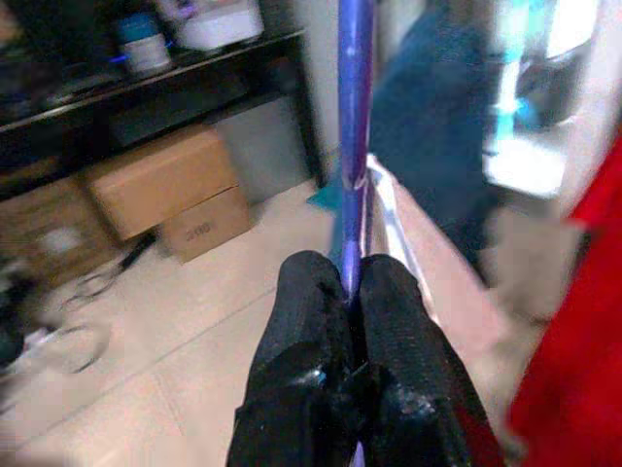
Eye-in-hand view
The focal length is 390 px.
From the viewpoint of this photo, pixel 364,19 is 0.063 m away.
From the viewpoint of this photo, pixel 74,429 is 0.935 m away.
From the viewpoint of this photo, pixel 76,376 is 1.068 m away.
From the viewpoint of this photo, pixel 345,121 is 0.071 m away.
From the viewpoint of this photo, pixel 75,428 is 0.937 m away.
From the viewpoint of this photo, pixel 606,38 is 0.601 m away.
